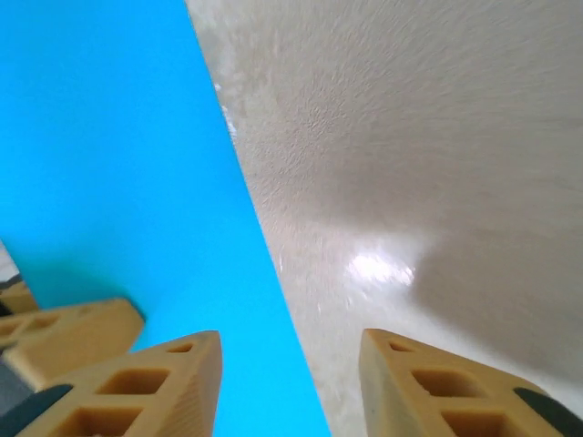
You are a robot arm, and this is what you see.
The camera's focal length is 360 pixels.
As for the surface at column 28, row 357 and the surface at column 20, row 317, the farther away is the surface at column 20, row 317.
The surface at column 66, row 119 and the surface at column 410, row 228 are 10.8 cm apart.
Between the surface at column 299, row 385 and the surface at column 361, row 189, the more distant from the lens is the surface at column 299, row 385.
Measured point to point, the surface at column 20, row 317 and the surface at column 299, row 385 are 10.8 cm apart.
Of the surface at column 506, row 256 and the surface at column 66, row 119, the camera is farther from the surface at column 66, row 119.
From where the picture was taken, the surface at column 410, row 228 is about 9.0 cm away.
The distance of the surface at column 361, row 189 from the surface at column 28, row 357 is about 11.5 cm.
